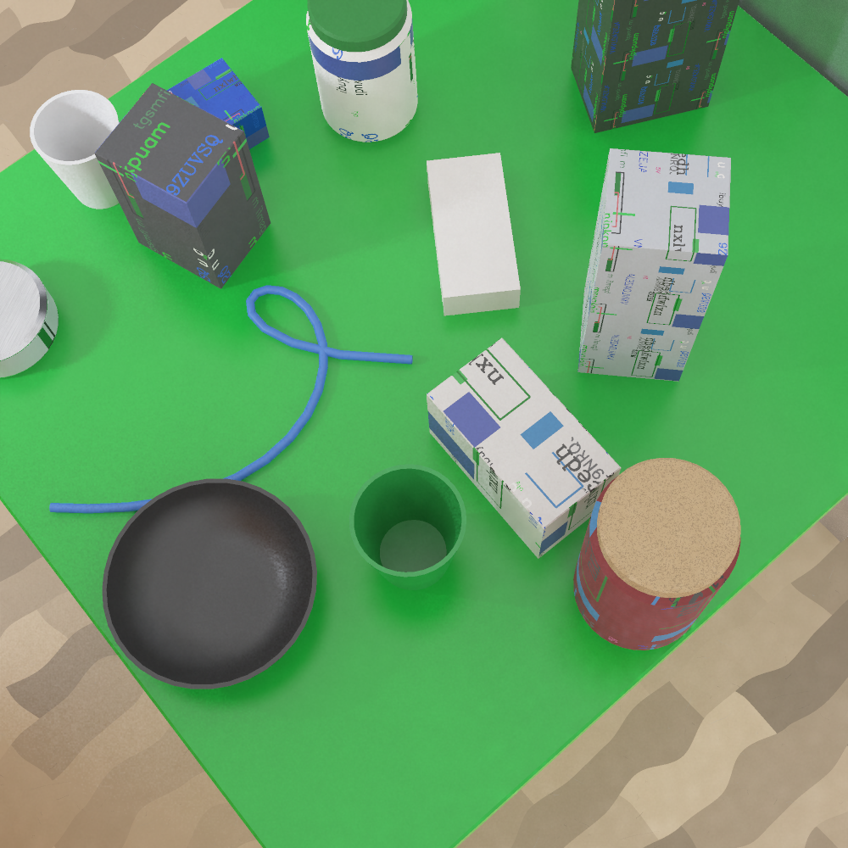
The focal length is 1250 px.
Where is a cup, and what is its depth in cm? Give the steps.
Pixel: (74, 139)
Opposite edges: (74, 90), (74, 193)
Span in the image = 193 - 90 = 103 px
Real span ≈ 7.6 cm
Depth = focal length · real span / span in the image = 1250 · 7.6 / 103 = 92.2 cm
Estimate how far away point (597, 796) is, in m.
1.445
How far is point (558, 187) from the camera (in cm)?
96.7
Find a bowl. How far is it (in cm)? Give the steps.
Pixel: (209, 583)
Opposite edges: (136, 665), (283, 502)
Span in the image = √((283 - 136)² + (665 - 502)²) = 219 px
Real span ≈ 14.2 cm
Depth = focal length · real span / span in the image = 1250 · 14.2 / 219 = 81.1 cm
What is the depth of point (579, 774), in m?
1.454
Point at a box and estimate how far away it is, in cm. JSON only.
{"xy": [520, 446], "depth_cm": 81.3}
